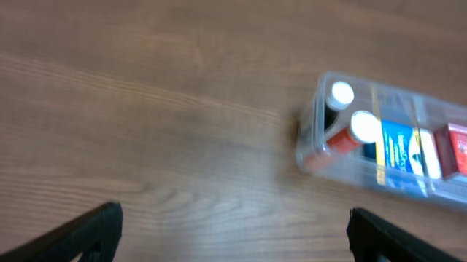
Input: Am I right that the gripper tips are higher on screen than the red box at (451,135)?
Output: no
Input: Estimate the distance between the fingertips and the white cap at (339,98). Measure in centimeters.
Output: 25.1
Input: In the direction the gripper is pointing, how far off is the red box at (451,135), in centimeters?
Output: 25.2
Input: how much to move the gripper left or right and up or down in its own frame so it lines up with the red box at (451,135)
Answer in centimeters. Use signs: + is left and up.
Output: [-33.4, -9.1]
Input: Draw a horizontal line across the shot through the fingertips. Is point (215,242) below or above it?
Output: below
